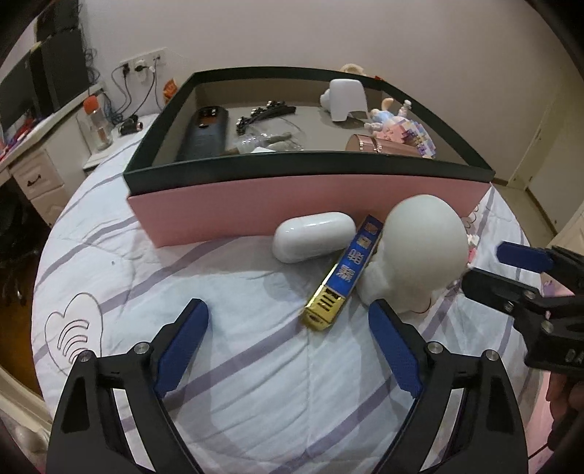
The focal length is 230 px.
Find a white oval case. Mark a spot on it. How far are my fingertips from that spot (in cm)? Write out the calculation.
Where the fingertips would meet: pixel (286, 298), depth ≈ 13.1 cm
White oval case: pixel (313, 237), depth ≈ 11.0 cm
Ahead = object depth − fingertip depth = 11.0 − 13.1 = -2.1 cm
Right of the fingertips ≈ 1.3 cm
Down from the fingertips ≈ -3.6 cm
Distance = √(ahead² + right² + down²) = √((-2.1)² + 1.3² + (-3.6)²) = 4.4 cm
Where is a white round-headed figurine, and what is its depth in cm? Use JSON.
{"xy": [419, 252], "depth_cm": 7.9}
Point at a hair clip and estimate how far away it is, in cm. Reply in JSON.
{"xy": [262, 112], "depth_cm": 22.0}
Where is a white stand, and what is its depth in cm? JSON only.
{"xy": [346, 98], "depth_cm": 22.0}
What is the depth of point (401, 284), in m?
0.092
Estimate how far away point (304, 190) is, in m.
0.116
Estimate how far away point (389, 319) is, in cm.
8.8
